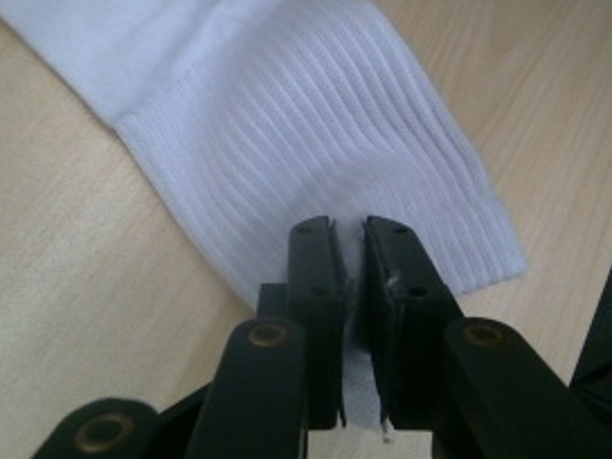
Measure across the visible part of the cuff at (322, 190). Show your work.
Actual span ≈ 8.1 cm
Edge pixels: (213, 267), (442, 107)
Span in the image = √((442 − 213)² + (267 − 107)²) = 279 px
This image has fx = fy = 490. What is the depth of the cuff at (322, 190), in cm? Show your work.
Distance = focal length × actual span ÷ span in the image = 490 × 8.1 ÷ 279 = 14.2 cm
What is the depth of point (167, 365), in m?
0.125
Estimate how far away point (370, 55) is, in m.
0.138
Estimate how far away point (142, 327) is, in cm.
12.5
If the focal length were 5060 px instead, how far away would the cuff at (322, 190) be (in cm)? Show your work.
Distance = focal length × actual span ÷ span in the image = 5060 × 8.1 ÷ 279 = 146.9 cm
